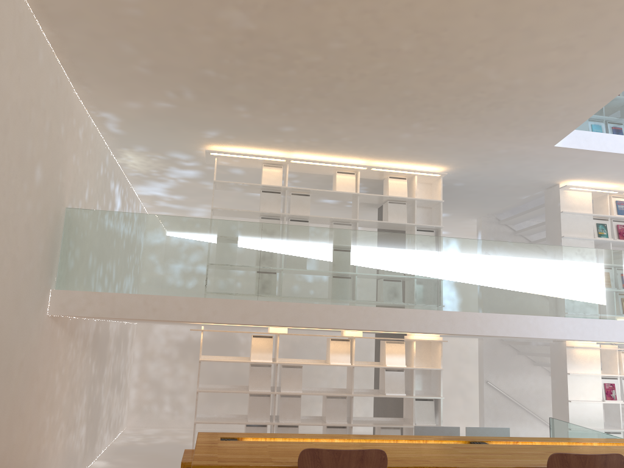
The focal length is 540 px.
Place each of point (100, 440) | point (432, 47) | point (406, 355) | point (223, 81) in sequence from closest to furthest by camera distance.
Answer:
1. point (432, 47)
2. point (223, 81)
3. point (406, 355)
4. point (100, 440)

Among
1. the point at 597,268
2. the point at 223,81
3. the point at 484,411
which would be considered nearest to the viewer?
the point at 223,81

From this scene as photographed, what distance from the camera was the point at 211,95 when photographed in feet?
16.6

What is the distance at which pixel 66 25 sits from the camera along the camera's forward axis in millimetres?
4029

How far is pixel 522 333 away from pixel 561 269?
2.90ft

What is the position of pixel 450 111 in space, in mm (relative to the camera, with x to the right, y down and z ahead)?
(1326, -1180, 5193)

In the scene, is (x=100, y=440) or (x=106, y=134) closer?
(x=106, y=134)

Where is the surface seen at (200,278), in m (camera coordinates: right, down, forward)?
(-1.05, 0.42, 5.10)

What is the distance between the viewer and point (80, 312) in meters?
4.77

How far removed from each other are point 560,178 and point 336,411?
13.5 ft

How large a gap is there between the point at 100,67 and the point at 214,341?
6.45 meters

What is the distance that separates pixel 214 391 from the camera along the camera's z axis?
5.93 metres

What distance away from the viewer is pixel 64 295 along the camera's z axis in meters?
4.77

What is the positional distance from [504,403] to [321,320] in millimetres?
5163

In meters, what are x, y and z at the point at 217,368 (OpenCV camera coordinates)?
(-1.75, 2.49, 10.01)

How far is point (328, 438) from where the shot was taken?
300 cm

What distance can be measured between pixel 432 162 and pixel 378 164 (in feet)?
2.17

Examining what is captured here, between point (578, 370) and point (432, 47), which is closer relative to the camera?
point (432, 47)

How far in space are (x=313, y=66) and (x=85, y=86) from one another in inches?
84.2

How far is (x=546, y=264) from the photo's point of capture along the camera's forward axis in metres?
5.73

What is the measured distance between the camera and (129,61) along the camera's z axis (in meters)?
4.53

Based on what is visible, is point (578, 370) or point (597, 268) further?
point (578, 370)

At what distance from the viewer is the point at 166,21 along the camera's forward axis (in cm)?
398
